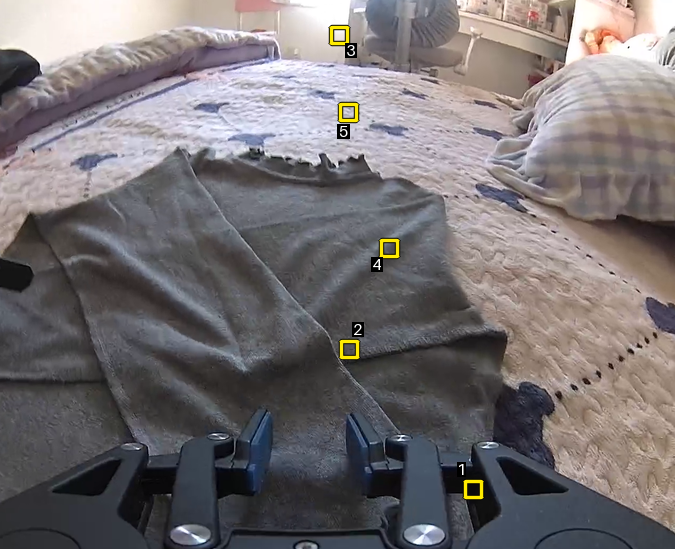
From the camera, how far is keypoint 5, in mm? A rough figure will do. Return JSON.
{"result_mm": 640}
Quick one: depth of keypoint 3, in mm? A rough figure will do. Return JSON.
{"result_mm": 2322}
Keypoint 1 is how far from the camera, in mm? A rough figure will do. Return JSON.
{"result_mm": 77}
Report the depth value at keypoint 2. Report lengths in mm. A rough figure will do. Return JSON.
{"result_mm": 208}
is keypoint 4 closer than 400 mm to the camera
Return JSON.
{"result": true}
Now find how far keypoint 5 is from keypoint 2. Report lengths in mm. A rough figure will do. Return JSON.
{"result_mm": 536}
